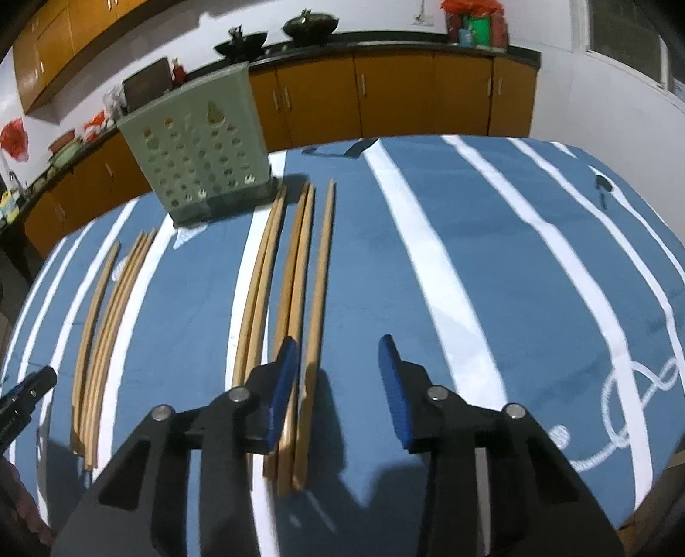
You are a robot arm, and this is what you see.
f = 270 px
Seen from the camera, the pale green perforated utensil holder @ (201,155) lies at a depth of 211 millimeters.
The depth of the spot at pixel (486,179) is 266 millimeters.
Along the depth axis, the spot at pixel (376,186) lies beyond the spot at pixel (178,374) by 116 millimeters.
In this photo, of the spot at pixel (319,494) and the spot at pixel (433,175), the more distant one is the spot at pixel (433,175).
The distance from the camera to the spot at pixel (427,334) is 154 millimeters.
Measured from the camera, the spot at pixel (266,417) is 70 millimeters away.
